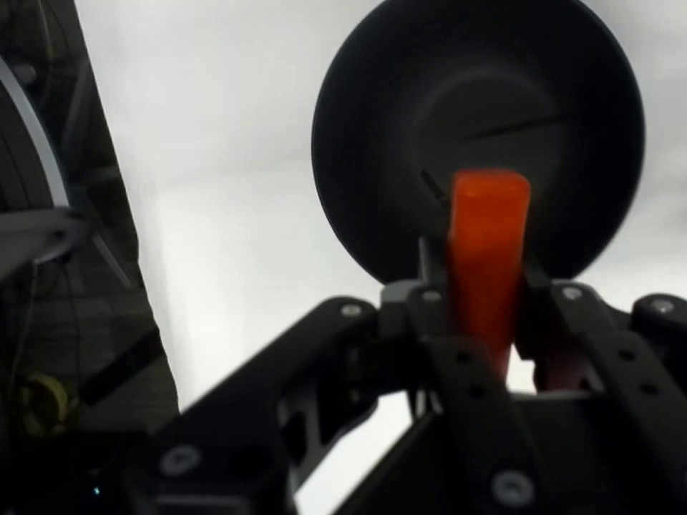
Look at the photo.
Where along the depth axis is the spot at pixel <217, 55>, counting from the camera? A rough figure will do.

42 cm

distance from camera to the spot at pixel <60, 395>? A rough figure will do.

182 cm

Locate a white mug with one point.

I can't answer that: there isn't a white mug in the photo.

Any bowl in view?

Yes

